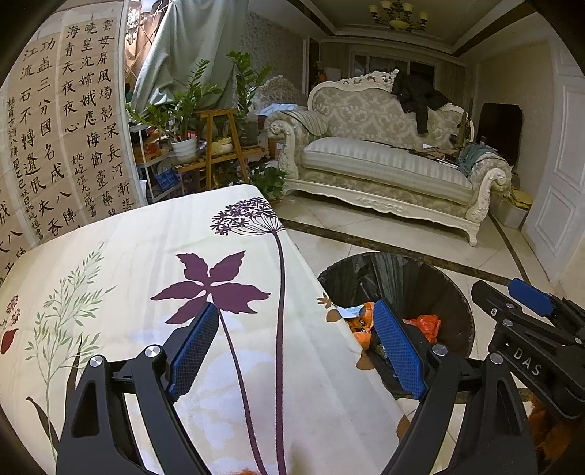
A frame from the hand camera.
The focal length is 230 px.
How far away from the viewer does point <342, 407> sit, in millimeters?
Roughly 137 millimeters.
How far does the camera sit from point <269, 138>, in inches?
Roughly 61.7 inches.
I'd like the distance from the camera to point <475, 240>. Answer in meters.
Roughly 1.293 meters.
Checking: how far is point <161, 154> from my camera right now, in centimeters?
Roughly 115.4 centimeters.
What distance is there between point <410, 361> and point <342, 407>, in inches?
Roughly 4.1 inches.
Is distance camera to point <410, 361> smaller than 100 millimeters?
Yep.
